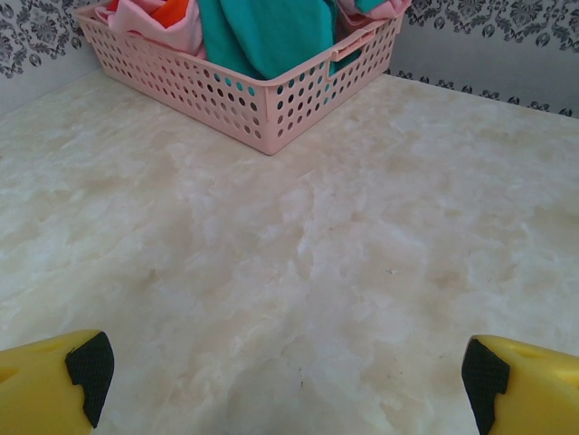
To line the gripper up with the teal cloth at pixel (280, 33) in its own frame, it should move 0.006 m to the left and 0.084 m up.
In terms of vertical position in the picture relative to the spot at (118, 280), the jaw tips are further down.
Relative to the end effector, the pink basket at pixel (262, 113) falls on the left.
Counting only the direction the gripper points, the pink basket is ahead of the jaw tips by 0.254 m.
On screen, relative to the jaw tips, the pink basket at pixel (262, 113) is higher.
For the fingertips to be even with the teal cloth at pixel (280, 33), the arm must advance 0.317 m.
